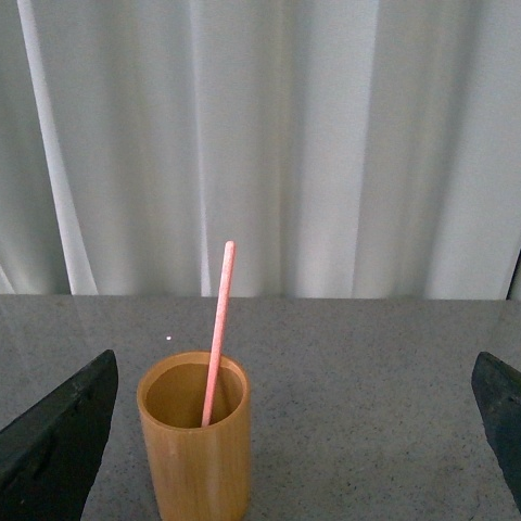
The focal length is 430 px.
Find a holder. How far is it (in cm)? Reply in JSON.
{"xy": [194, 445], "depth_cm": 28.7}
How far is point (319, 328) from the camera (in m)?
0.585
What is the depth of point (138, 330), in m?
0.587
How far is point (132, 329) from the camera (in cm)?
59.0
